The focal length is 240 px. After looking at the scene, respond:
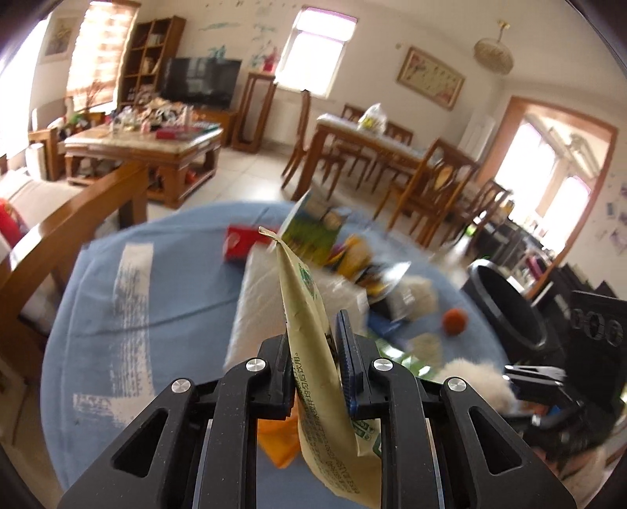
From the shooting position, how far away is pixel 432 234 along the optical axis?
1896 millimetres

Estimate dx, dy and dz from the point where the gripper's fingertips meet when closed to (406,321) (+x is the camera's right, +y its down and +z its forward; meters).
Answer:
(0.112, 0.038, 0.147)

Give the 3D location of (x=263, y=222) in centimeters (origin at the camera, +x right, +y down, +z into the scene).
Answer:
(-7.2, -5.6, 33.7)

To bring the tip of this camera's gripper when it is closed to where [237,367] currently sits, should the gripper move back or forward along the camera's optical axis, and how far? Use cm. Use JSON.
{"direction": "back", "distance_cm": 5.4}

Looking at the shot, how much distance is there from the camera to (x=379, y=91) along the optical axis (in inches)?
102.24

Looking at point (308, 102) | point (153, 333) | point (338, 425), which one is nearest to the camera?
point (338, 425)

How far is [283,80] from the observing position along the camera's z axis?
2.615 meters

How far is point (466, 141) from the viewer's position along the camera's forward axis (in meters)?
2.568

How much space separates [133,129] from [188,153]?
72.2 centimetres

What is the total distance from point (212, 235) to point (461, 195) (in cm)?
345.2

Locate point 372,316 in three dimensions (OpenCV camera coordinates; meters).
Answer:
(0.064, 0.060, 0.261)

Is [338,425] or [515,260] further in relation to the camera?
[515,260]

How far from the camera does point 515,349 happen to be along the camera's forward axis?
0.290 metres

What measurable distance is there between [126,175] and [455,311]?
1.004m

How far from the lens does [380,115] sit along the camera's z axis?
171.7 centimetres

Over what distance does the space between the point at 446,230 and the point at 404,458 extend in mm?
3197

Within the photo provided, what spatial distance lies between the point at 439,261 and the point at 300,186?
4.757ft

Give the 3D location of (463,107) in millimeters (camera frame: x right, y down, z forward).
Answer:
(2167, -2266, 2519)

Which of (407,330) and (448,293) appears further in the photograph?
(448,293)

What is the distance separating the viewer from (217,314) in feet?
0.679

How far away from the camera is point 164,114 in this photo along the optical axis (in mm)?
1469

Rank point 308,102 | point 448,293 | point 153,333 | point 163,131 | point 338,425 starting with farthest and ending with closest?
point 308,102 > point 163,131 > point 448,293 > point 153,333 > point 338,425

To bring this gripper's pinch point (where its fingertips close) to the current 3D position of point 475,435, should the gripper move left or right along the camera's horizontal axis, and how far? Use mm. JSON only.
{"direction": "right", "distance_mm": 44}

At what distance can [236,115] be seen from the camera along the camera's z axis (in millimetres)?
2543

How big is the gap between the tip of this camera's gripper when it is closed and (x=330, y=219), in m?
0.103

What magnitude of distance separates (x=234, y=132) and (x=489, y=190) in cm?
316.5
